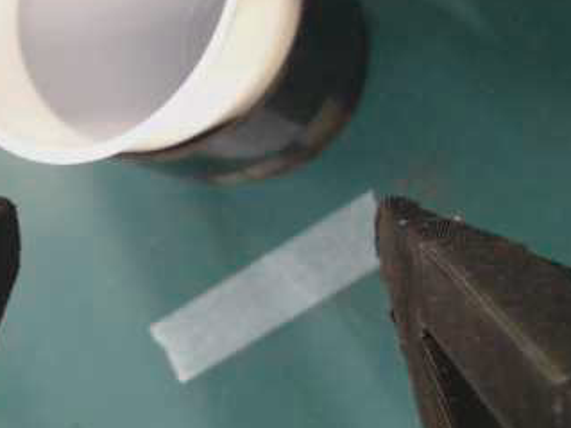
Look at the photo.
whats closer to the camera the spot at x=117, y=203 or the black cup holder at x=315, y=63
the black cup holder at x=315, y=63
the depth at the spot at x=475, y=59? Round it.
30 cm
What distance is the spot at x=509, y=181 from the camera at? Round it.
29 cm
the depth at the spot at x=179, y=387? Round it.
31 cm
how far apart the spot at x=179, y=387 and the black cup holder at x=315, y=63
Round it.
11 cm
